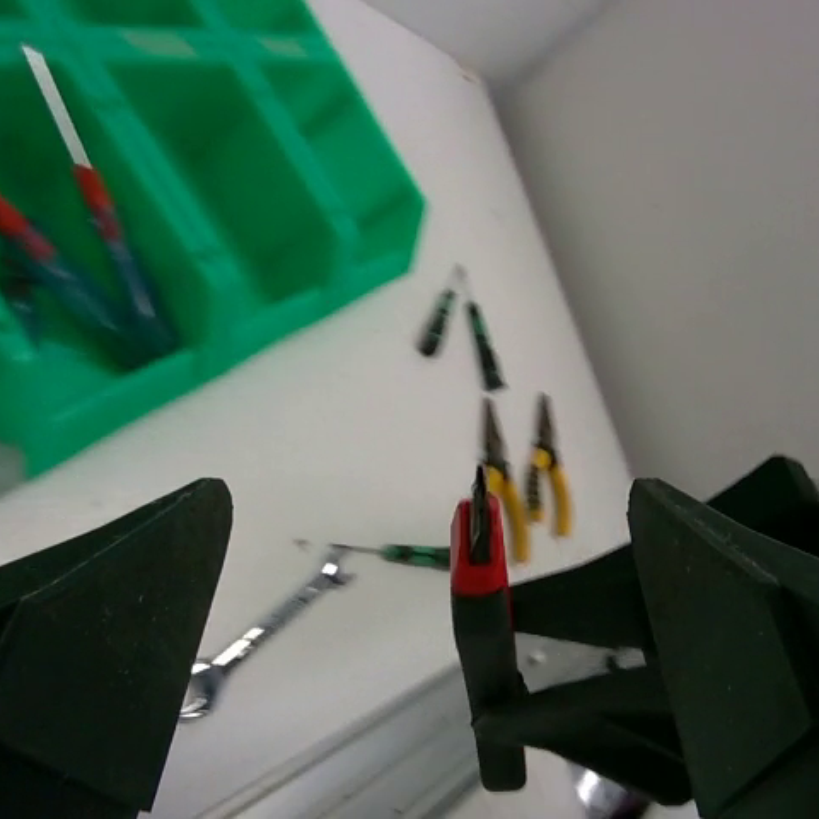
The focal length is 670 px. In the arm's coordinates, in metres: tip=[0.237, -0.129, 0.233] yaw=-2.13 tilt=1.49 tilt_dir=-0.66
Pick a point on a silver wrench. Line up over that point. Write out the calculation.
Silver wrench: at (207, 681)
Where the gripper would land: (16, 654)
Offset right in the image ≈ 0.092 m
Offset up in the image ≈ 0.001 m
Image right, in the arm's axes = (cos(yaw), sin(yaw)) = (cos(-2.13), sin(-2.13)) = (-0.531, -0.848)
Image up, in the arm's axes = (-sin(yaw), cos(yaw)) = (0.848, -0.531)
Move = offset right · image right + offset up · image up = 0.092 · (-0.531, -0.848) + 0.001 · (0.848, -0.531) = (-0.048, -0.079) m
Target = tip + move = (0.237, -0.129) + (-0.048, -0.079) = (0.189, -0.208) m
Length of the move = √((-0.048)² + (-0.079)²) = 0.092 m
Lined up already (within 0.02 m)? 0.092 ≥ 0.02, so no
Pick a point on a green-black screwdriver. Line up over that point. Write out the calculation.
Green-black screwdriver: at (412, 555)
Where the gripper would land: (16, 654)
Offset right in the image ≈ 0.235 m
Offset up in the image ≈ 0.108 m
Image right, in the arm's axes = (cos(yaw), sin(yaw)) = (cos(-2.13), sin(-2.13)) = (-0.531, -0.848)
Image up, in the arm's axes = (-sin(yaw), cos(yaw)) = (0.848, -0.531)
Move = offset right · image right + offset up · image up = 0.235 · (-0.531, -0.848) + 0.108 · (0.848, -0.531) = (-0.033, -0.257) m
Target = tip + move = (0.237, -0.129) + (-0.033, -0.257) = (0.204, -0.386) m
Length of the move = √((-0.033)² + (-0.257)²) = 0.259 m
Lined up already (within 0.02 m)? 0.259 ≥ 0.02, so no
